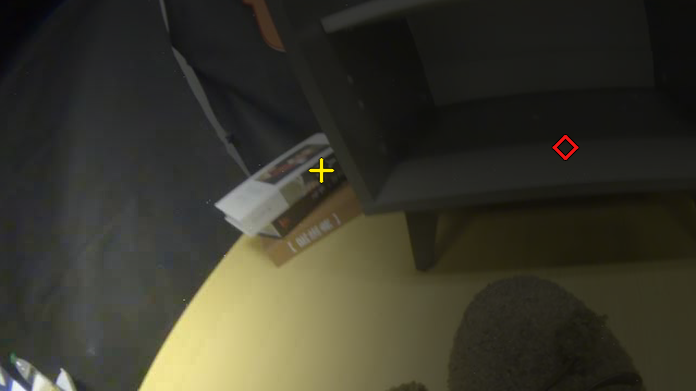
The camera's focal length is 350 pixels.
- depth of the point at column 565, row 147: 307 mm
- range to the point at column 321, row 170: 583 mm
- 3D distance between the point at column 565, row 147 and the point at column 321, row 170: 379 mm
